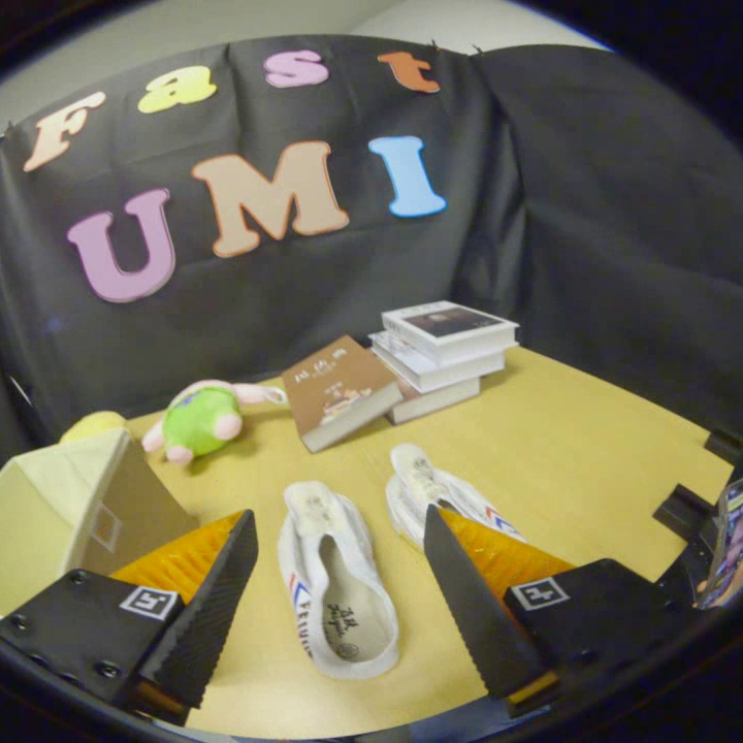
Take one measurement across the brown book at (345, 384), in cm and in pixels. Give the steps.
Physical size ≈ 17.7 cm
Edges: (294, 416), (382, 363)
Apparent size = √((382 - 294)² + (416 - 363)²) = 103 px
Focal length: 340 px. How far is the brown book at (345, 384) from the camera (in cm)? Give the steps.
Distance = focal length × physical size / apparent size = 340 × 17.7 / 103 = 58.4 cm
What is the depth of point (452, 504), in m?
0.284
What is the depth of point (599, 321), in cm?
81.2
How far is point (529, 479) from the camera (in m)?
0.359
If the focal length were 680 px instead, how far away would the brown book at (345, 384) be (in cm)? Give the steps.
Distance = focal length × physical size / apparent size = 680 × 17.7 / 103 = 116.9 cm
